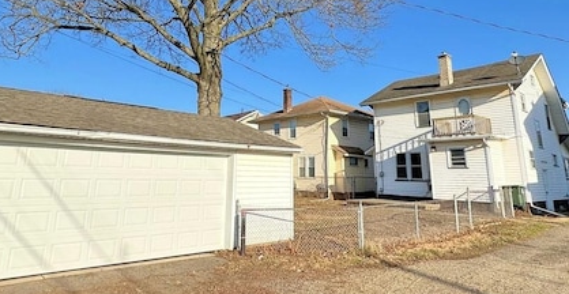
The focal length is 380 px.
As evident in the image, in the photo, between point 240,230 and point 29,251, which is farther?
point 240,230

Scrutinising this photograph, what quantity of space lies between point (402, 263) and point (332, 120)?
19594 millimetres

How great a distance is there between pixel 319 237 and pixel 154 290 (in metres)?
5.29

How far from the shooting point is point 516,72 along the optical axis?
65.8 feet

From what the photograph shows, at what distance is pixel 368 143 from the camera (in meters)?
29.2

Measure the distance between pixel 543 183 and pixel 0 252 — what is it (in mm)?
23258

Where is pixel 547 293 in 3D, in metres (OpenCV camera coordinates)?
(3.68, 2.06, 6.17)

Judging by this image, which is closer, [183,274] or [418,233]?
[183,274]

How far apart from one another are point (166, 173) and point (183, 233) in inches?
50.4

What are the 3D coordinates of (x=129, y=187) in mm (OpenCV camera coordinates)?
(-2895, 753, 6811)

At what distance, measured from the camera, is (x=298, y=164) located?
27782mm

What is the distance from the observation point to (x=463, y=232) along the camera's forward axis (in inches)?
458

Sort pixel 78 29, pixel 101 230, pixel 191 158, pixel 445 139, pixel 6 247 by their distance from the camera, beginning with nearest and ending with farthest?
pixel 6 247 → pixel 101 230 → pixel 191 158 → pixel 78 29 → pixel 445 139

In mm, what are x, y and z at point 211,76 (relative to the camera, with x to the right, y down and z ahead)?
(-2493, -2369, 12472)

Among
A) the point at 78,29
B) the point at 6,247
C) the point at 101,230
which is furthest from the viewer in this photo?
the point at 78,29

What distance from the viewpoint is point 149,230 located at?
23.2 ft

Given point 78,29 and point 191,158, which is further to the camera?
point 78,29

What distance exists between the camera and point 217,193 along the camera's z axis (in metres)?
8.29

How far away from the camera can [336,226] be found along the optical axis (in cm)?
1198

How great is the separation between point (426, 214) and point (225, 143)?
10.4 m

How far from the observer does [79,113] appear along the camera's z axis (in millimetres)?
6816

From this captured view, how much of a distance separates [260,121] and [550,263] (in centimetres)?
2396

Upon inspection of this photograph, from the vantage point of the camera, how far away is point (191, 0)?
1167cm
